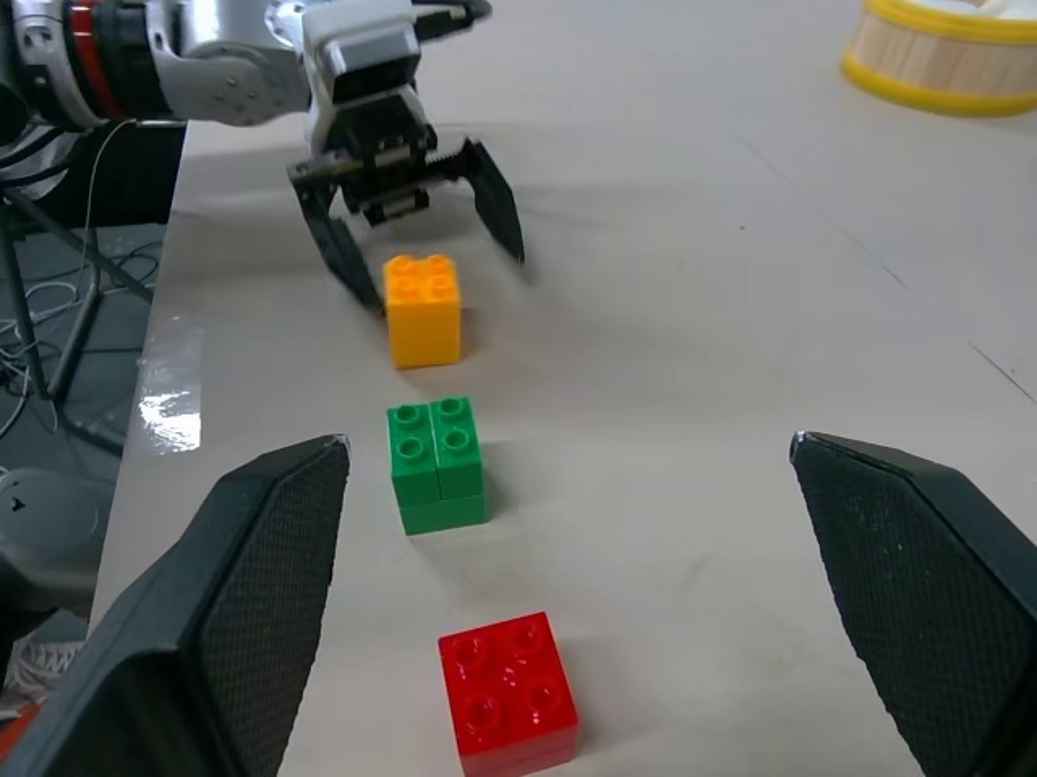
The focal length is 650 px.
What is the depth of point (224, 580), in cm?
6.2
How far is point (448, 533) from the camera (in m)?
0.234
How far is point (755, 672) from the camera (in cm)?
19.4
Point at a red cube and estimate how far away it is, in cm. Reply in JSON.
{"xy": [507, 680], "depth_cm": 16.5}
